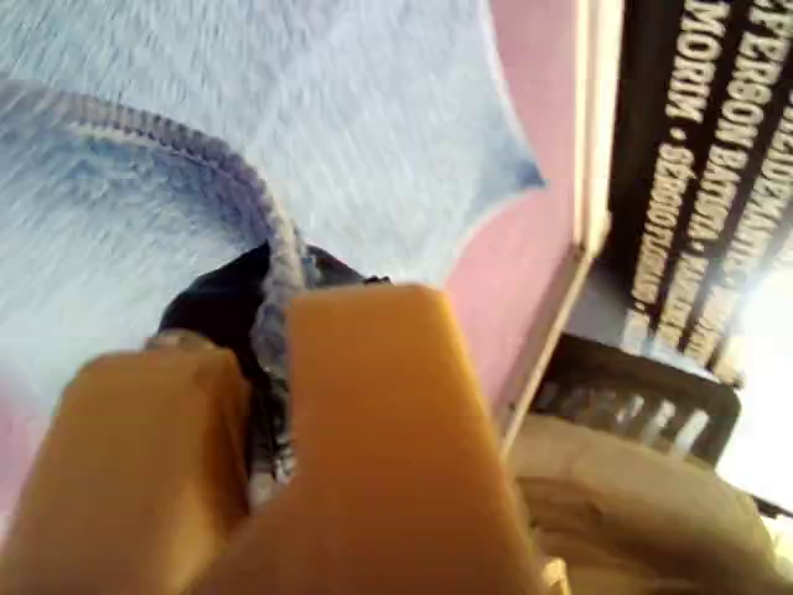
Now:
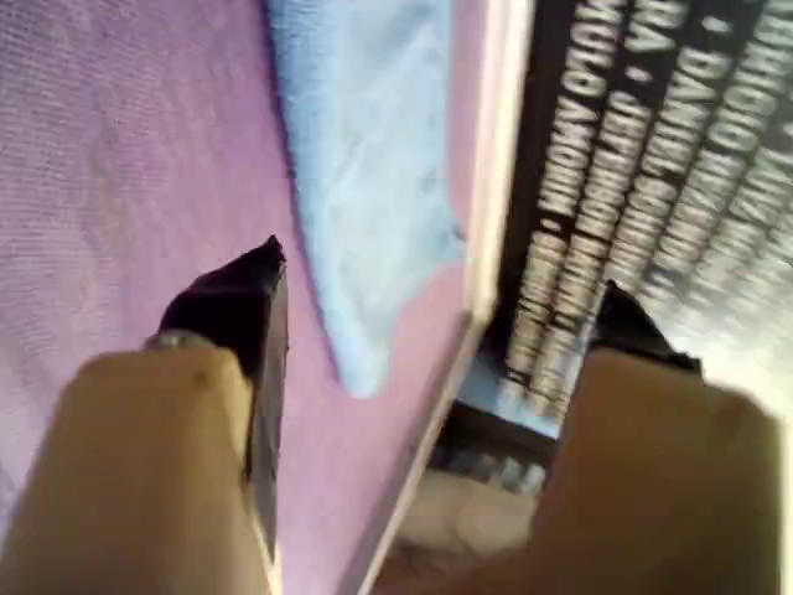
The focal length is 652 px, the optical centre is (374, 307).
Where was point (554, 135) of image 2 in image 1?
[686, 21]
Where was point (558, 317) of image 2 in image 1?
[692, 243]
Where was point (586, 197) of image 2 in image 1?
[730, 98]
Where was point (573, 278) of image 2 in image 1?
[711, 198]
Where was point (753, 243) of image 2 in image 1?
out of view
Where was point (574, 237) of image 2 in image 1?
[714, 149]
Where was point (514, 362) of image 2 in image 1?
[641, 293]
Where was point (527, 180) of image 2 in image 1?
[647, 82]
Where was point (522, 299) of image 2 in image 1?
[649, 223]
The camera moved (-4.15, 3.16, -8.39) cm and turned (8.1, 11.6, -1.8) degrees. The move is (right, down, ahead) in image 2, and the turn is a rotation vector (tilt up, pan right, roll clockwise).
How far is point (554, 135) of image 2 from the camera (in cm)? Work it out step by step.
Match in image 1: (686, 21)
Lens distortion: small
With the camera's turn undone = (686, 21) rotated by (-8.1, -11.6, 1.8) degrees = (532, 148)
Shift in x = 532 - 554 = -22 px
Pixels from centre = 532 - 374 = 158 px
Depth = (focal length * move right - pixels from centre * move ahead) / shift = (652 * (-4.15) - 158 * (-8.39)) / (-22) = (-2705.8 - (-1325.62)) / (-22) = -1380.18 / (-22) = 62.7 cm
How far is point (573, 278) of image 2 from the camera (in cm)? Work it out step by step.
Match in image 1: (711, 198)
Lens distortion: small
With the camera's turn undone = (711, 198) rotated by (-8.1, -11.6, 1.8) degrees = (556, 304)
Shift in y = 304 - 278 = 26 px
Pixels from centre = 304 - 307 = -3 px
Depth = (focal length * move down - pixels from centre * move ahead) / shift = (652 * 3.16 - (-3) * (-8.39)) / 26 = (2060.32 - 25.17) / 26 = 2035.15 / 26 = 78.3 cm
